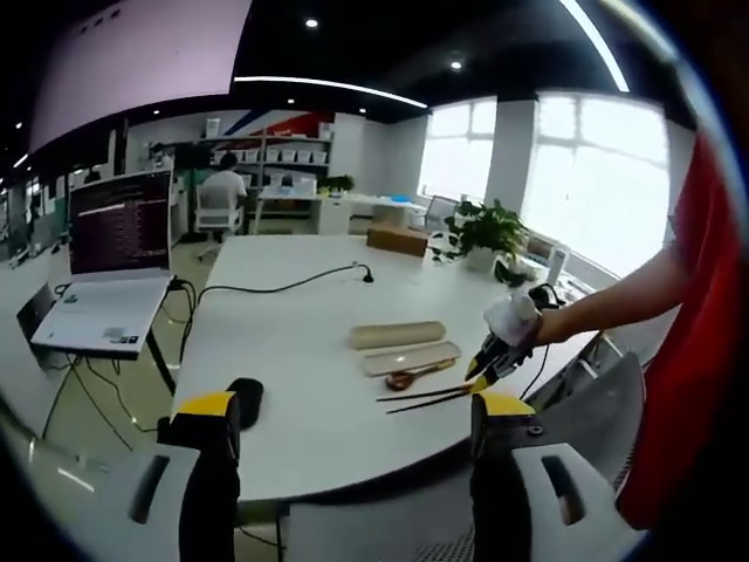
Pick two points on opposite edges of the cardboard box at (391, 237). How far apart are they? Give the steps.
Real size ≈ 30.0 cm
Edge pixels: (368, 233), (427, 245)
Apparent size = √((427 − 368)² + (245 − 233)²) = 60 px
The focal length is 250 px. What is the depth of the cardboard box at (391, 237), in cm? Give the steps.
Depth = focal length × real size / apparent size = 250 × 30.0 / 60 = 125.0 cm
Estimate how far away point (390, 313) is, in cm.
68.6
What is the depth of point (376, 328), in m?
0.573
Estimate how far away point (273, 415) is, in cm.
33.8
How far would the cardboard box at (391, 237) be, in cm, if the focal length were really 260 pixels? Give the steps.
Depth = focal length × real size / apparent size = 260 × 30.0 / 60 = 130.0 cm
